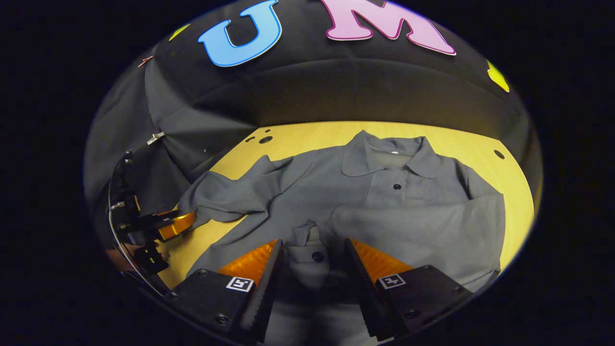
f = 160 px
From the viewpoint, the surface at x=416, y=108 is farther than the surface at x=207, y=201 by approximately 10.4 cm.
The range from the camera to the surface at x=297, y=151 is 41.4 cm.
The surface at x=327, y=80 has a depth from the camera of 36.3 cm.
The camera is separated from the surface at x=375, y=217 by 20.1 cm.
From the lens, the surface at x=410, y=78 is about 26.6 cm away.
